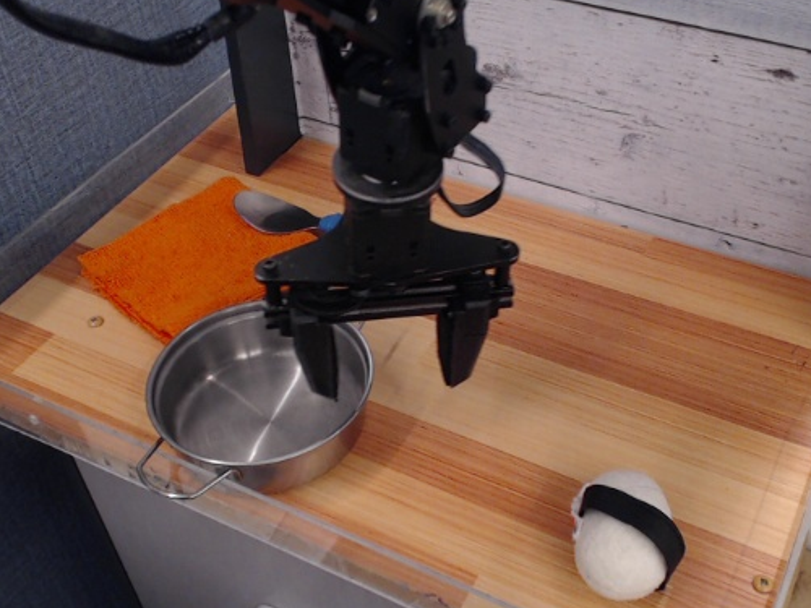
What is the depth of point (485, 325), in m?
0.40
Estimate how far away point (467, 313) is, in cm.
39.1
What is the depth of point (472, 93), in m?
0.34
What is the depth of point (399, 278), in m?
0.37
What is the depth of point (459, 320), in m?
0.39
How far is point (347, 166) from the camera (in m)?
0.34
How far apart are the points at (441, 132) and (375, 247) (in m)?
0.06
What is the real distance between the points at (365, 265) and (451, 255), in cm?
3.7
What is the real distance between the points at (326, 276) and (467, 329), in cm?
6.2
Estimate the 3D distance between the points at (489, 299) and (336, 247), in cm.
6.3
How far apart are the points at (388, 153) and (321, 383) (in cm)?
11.6
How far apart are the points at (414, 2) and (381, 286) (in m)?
0.12
